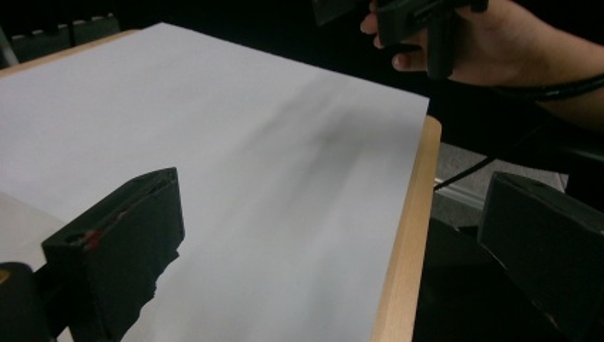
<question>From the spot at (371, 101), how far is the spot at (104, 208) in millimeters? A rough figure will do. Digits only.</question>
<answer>426</answer>
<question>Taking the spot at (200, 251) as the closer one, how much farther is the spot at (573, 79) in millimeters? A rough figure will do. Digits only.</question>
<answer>48</answer>
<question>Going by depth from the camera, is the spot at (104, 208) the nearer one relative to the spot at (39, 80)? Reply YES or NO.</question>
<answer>YES</answer>
